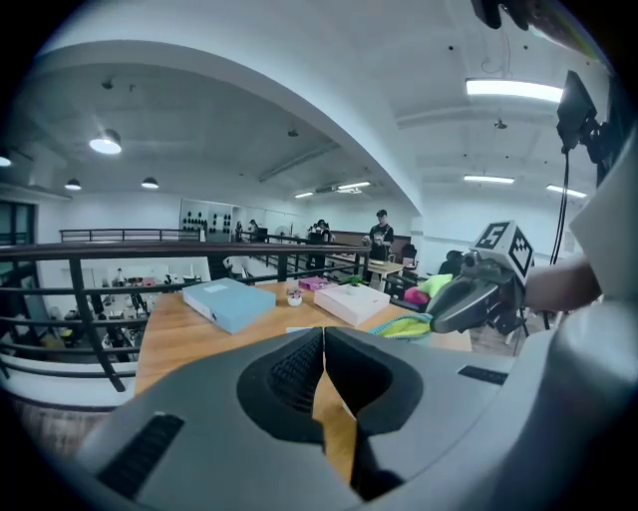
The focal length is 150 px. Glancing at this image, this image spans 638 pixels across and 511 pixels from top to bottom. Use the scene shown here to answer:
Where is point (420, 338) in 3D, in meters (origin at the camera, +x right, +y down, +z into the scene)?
(0.123, 0.104, 0.151)

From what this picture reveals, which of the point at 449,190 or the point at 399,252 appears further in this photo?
the point at 399,252

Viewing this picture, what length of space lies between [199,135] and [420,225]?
6.687 meters

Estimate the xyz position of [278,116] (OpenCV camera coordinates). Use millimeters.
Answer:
(-823, -2740, 2305)

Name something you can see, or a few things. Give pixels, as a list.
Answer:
- pouch (406, 324)

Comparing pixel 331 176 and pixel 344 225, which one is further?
pixel 344 225

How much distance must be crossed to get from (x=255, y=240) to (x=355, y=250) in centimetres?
418.1

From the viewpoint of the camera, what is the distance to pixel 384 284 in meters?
1.855

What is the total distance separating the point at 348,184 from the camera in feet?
15.571

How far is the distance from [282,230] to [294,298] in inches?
222.20

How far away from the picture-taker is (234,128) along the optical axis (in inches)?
101.17

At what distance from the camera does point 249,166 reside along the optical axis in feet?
15.323

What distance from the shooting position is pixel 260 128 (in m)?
2.665

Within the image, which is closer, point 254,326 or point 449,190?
point 254,326

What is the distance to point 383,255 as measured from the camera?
8.359 ft

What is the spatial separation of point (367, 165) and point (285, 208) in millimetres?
4851

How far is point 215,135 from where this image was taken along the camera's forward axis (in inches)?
106.91

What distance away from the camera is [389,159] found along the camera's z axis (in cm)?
198.5
